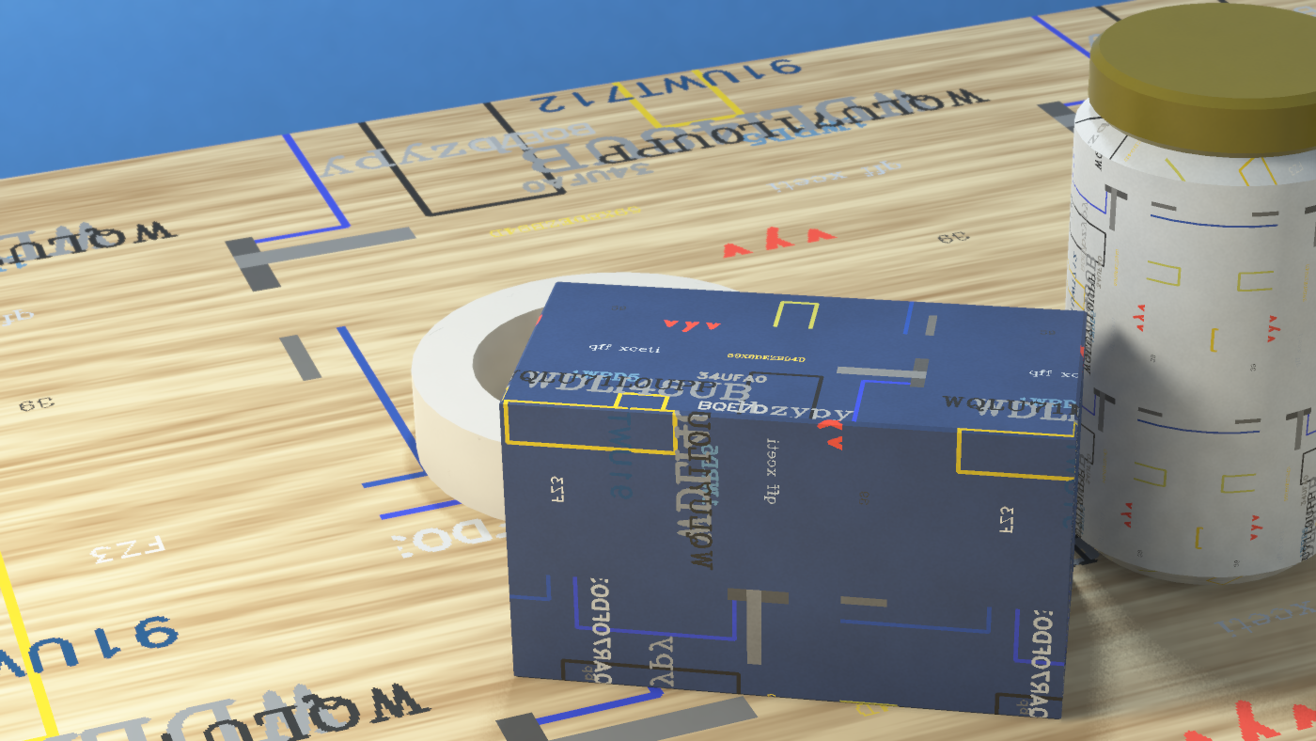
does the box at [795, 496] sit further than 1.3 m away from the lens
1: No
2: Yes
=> 1
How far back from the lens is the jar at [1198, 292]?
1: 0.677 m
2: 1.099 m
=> 1
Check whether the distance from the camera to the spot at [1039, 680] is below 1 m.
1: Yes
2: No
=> 1
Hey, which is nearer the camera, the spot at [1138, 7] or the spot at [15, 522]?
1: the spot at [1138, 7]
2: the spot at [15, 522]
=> 2
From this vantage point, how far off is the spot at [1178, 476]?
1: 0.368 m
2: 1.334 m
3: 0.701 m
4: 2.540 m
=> 3
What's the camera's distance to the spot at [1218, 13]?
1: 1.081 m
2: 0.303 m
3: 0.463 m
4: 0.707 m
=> 4
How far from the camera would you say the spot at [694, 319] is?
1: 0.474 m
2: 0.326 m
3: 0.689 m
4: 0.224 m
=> 3
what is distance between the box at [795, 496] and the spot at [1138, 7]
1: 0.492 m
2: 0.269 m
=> 1
